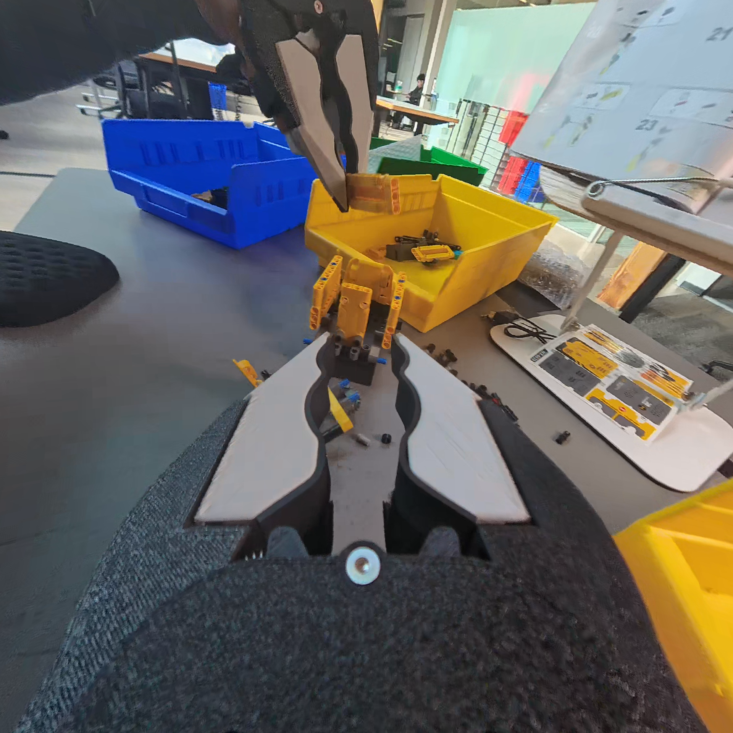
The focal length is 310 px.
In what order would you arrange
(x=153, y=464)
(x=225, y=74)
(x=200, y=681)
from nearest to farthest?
(x=200, y=681)
(x=153, y=464)
(x=225, y=74)

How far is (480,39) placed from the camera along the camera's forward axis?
4.236 meters

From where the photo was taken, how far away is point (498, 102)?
13.942 feet

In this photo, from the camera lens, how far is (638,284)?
2047 millimetres

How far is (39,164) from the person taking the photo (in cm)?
230.8

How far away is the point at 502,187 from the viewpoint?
460.2cm

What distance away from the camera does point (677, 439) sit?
11.50 inches

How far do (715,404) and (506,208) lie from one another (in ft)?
1.200

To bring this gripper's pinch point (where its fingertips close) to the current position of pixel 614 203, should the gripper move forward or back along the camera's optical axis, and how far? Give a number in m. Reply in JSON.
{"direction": "forward", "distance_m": 0.092}

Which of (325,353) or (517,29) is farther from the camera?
(517,29)

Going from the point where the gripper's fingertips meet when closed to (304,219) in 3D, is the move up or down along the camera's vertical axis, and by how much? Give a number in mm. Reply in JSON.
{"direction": "up", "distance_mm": 233}

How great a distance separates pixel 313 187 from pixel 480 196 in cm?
28.9

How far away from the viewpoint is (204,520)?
62mm

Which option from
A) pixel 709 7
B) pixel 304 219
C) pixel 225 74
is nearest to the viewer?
pixel 709 7

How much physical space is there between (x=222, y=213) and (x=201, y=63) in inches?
91.57

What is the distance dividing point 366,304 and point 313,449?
0.590ft

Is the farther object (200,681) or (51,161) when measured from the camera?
(51,161)

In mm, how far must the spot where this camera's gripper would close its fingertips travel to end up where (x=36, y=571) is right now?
196

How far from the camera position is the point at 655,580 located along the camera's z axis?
153 mm

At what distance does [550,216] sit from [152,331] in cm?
52.2

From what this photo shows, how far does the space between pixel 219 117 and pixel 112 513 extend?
13.254 feet

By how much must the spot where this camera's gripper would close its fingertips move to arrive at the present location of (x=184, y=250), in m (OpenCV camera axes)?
(-0.234, -0.135, 0.243)

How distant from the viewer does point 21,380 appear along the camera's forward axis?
221 mm

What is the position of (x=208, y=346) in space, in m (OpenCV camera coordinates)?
(-0.144, -0.019, 0.280)

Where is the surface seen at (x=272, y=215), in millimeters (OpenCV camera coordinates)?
(-135, -217, 444)

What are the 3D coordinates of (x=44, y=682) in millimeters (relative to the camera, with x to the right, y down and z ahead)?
(-128, 126, 123)

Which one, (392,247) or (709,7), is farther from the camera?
(392,247)
